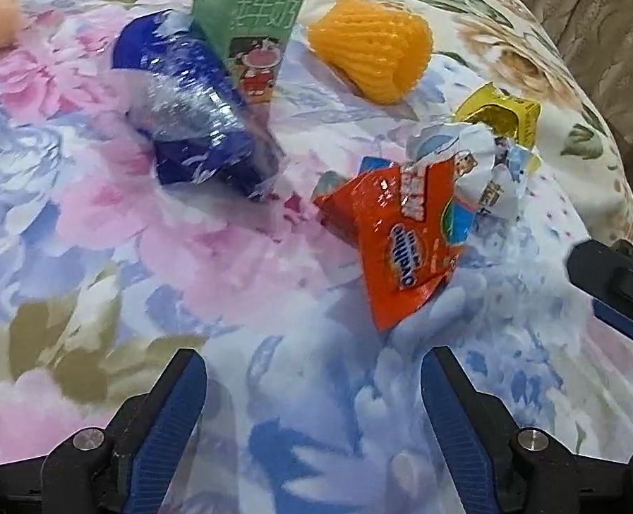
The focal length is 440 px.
Depth of the spot at pixel (324, 70) from the viewer?
Answer:
The camera is 28.6 cm from the spot at pixel (324, 70).
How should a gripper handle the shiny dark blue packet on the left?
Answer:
Pinch it gently and lift it slowly so the thin, crinkly wrapper doesn't tear or slip.
I'm trying to figure out if the spot at pixel (67, 94) or the orange wrapper at pixel (405, 240) is closer to the camera. Which?
Answer:
It's the orange wrapper at pixel (405, 240).
distance from camera to the spot at pixel (437, 365)?
Answer:
That's 11.0 cm.
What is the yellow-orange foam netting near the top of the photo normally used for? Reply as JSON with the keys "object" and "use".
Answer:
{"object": "foam netting", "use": "cushioning fruit against bruising"}
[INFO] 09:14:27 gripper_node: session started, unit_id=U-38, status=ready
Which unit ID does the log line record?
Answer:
The log line records the unit ID U-38.
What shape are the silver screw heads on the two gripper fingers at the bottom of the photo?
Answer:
The silver screw heads are round.
Tell me if the spot at pixel (258, 395) is farther away than the spot at pixel (80, 91).
Answer:
no
